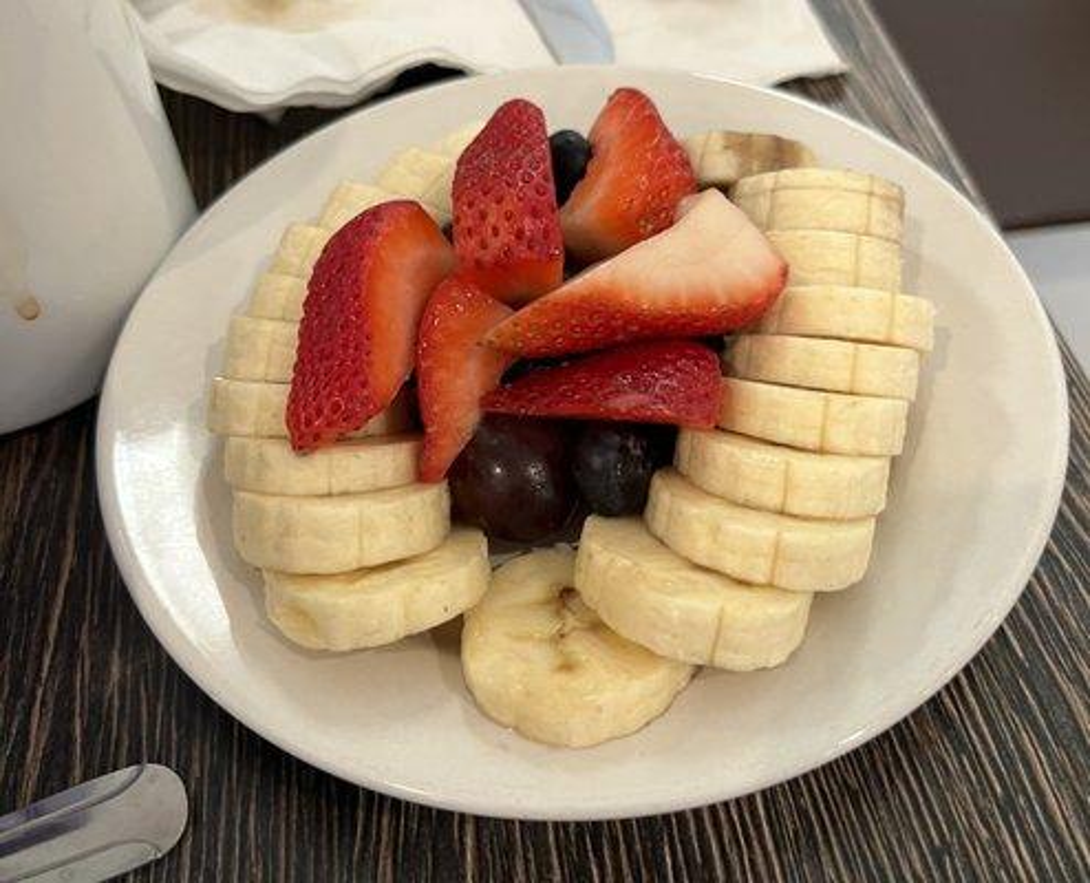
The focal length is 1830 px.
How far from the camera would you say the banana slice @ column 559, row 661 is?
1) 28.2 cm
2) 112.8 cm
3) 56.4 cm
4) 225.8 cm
1)
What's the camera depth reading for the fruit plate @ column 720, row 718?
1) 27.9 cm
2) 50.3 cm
1)
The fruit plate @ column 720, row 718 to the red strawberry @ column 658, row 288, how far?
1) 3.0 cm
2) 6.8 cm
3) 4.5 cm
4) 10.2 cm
2)
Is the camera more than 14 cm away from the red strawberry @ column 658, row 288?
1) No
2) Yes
2)
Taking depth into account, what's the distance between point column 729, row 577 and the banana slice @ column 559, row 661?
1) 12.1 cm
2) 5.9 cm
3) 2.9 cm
3)
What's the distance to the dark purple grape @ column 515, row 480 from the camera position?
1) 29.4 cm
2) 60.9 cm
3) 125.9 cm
1)
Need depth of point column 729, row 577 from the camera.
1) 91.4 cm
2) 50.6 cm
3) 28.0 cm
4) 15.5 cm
3)
